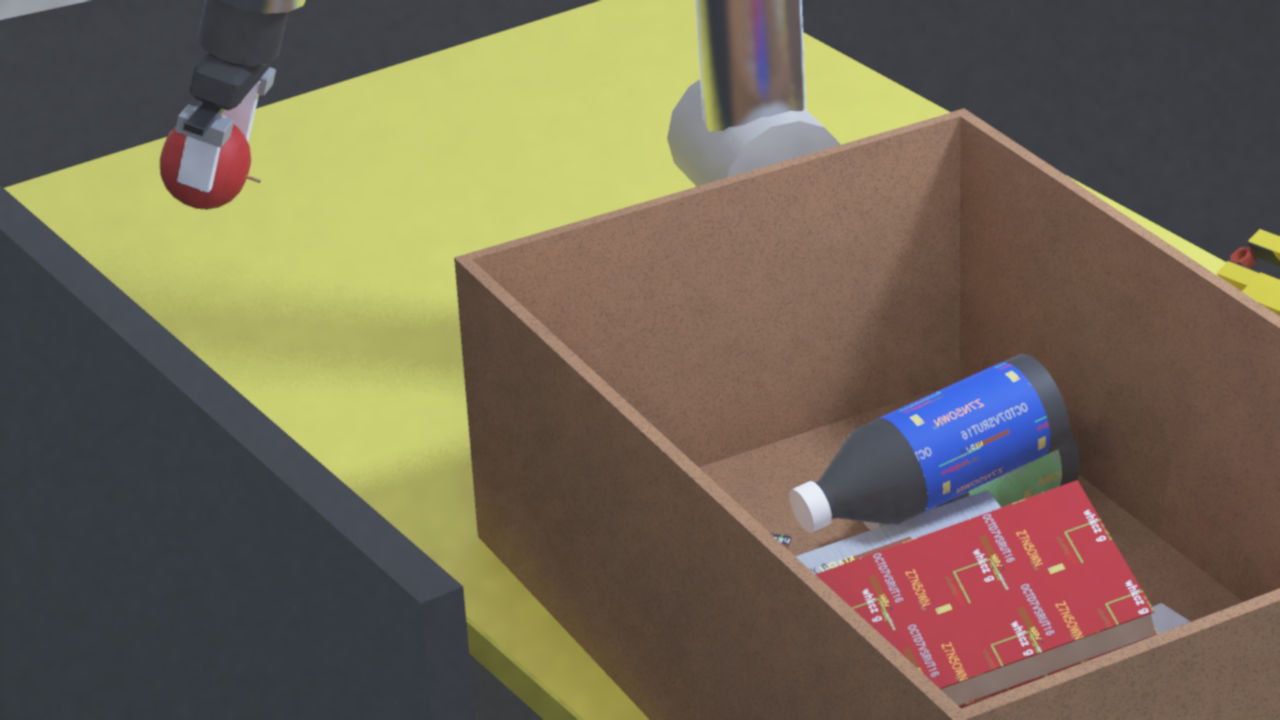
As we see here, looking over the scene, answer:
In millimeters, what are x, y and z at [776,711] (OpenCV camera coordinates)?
(79, 203, 1868)

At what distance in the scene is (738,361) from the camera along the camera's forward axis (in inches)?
89.56

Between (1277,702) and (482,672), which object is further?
(482,672)

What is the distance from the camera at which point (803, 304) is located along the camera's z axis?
228.1cm

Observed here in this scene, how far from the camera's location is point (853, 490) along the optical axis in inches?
80.46

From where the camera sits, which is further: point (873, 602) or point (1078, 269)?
point (1078, 269)

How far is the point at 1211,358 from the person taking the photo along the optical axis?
6.818 ft

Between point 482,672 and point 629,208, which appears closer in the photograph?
point 629,208

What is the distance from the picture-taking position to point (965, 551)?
1.982 m

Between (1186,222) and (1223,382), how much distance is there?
7.858 feet

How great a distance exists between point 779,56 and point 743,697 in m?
0.537

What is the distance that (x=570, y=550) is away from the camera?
209.0 centimetres

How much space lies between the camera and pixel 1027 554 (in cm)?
196.6

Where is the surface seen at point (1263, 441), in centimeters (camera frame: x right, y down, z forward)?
(39.5, 5.2, 205.2)

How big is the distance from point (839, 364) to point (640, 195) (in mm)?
404

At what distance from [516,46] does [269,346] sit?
558 mm

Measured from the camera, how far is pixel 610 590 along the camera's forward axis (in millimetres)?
2047
